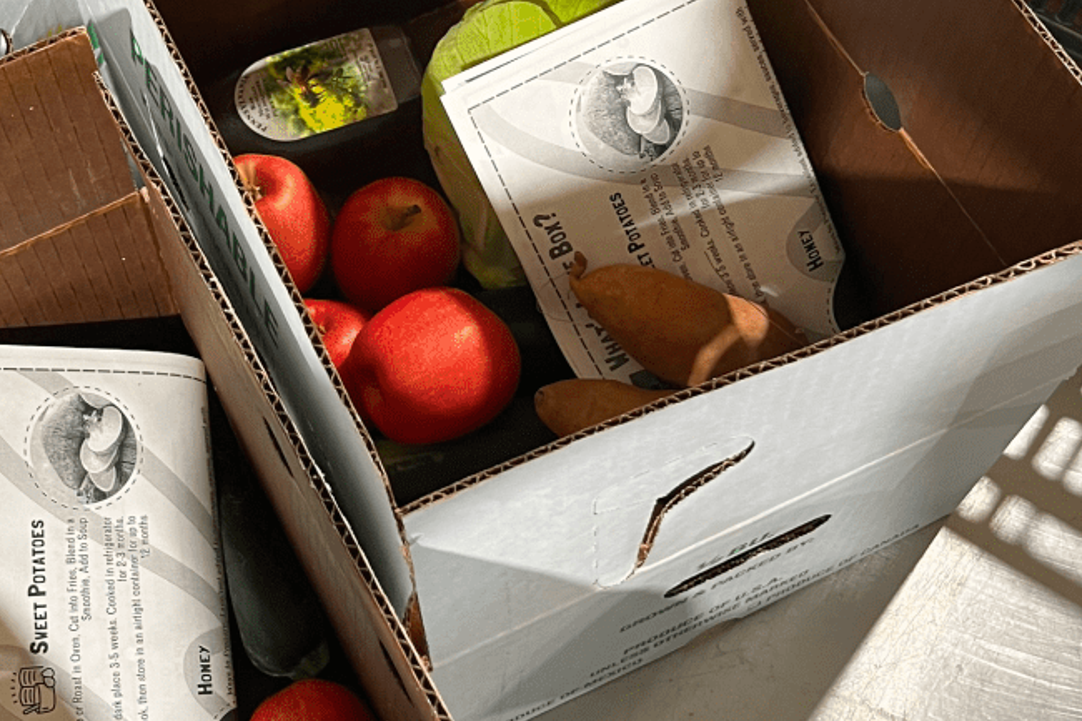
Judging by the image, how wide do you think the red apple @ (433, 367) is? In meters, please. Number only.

0.074

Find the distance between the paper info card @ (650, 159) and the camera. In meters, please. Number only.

0.933

